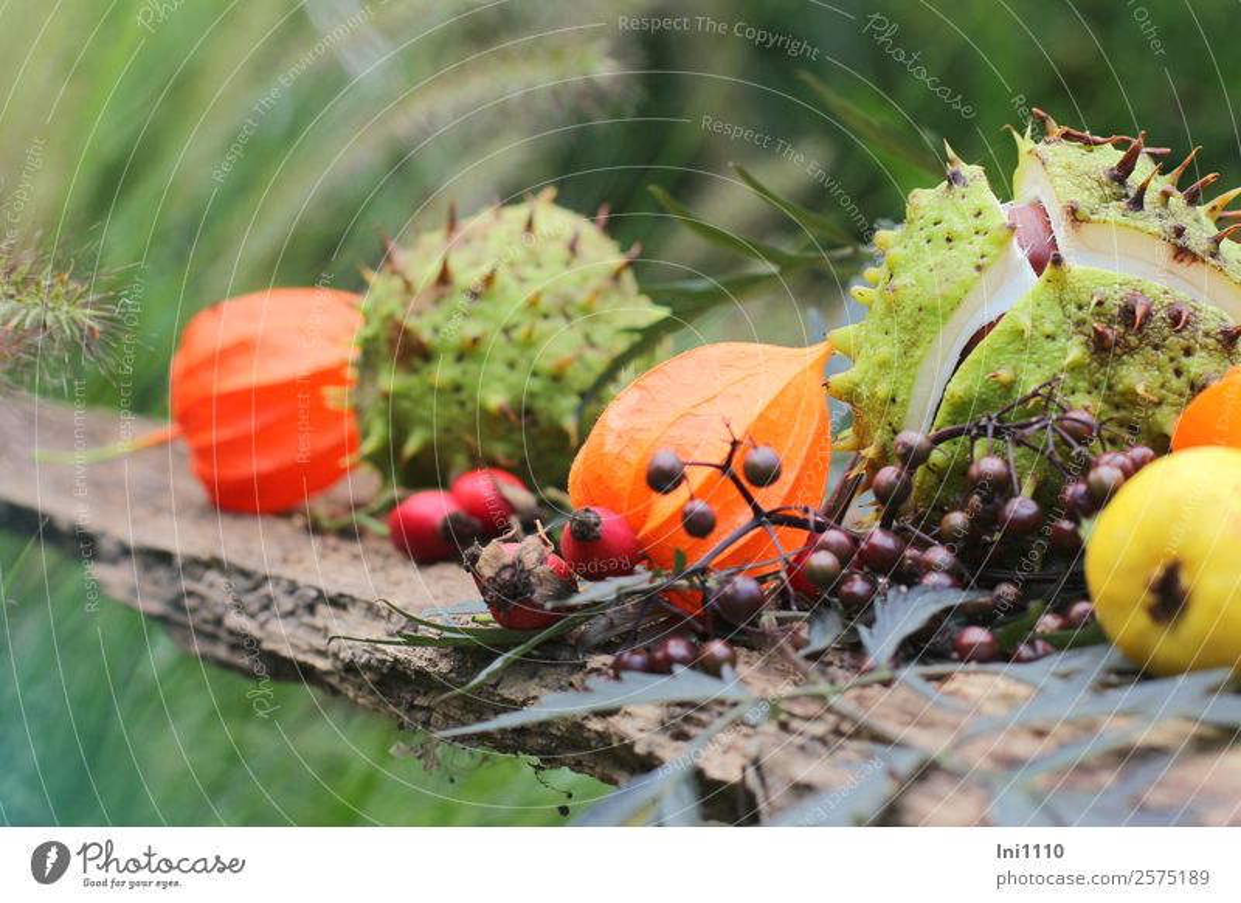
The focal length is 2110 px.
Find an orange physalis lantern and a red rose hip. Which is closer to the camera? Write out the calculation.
Orange physalis lantern: at (706, 433), depth ≈ 33.3 cm
Red rose hip: at (432, 526), depth ≈ 38.2 cm
Comparison: 33.3 < 38.2
Closer: orange physalis lantern
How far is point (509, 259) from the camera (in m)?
0.390
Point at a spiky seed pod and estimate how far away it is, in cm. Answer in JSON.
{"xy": [494, 342], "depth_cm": 38.2}
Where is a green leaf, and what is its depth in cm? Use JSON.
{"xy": [616, 697], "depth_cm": 29.8}
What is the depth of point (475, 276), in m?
0.388
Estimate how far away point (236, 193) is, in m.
0.501
